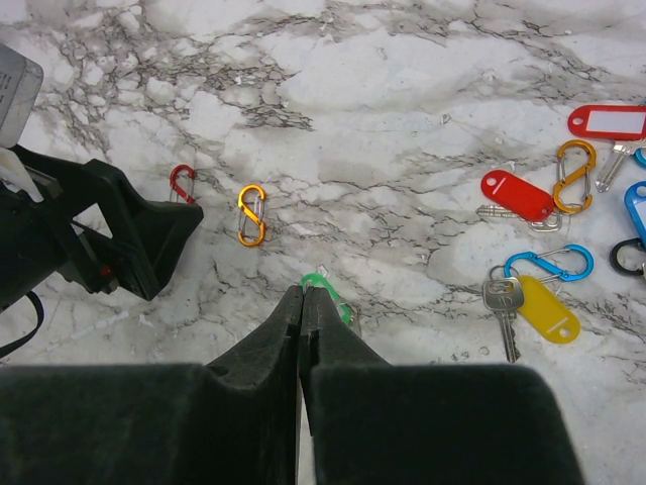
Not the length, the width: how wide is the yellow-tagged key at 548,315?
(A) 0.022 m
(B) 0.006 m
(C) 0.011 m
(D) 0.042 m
A
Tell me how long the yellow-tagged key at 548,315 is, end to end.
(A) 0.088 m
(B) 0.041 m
B
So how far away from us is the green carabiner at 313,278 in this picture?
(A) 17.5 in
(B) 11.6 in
B
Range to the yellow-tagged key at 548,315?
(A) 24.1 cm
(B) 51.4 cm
A
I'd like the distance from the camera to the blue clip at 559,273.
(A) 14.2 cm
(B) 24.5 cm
B
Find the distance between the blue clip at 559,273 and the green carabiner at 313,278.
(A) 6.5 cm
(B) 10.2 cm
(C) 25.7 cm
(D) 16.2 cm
D
